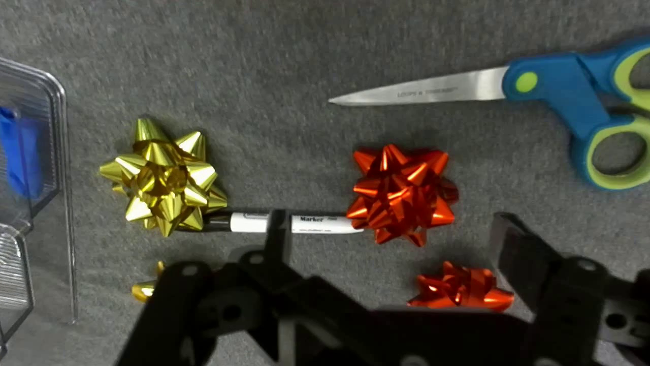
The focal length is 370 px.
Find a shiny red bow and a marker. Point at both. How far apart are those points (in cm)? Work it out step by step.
Shiny red bow: at (407, 194), depth ≈ 20.1 cm
Marker: at (222, 221), depth ≈ 24.1 cm
Offset across the image ≈ 11.2 cm
Depth offset = 24.1 - 20.1 = 4.0 cm
Total distance = sqrt(offset across the image^2 + depth offset^2) = sqrt(11.2^2 + 4.0^2) = 11.9 cm
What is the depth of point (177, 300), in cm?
9.4
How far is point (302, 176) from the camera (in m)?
0.228
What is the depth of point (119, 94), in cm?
20.6
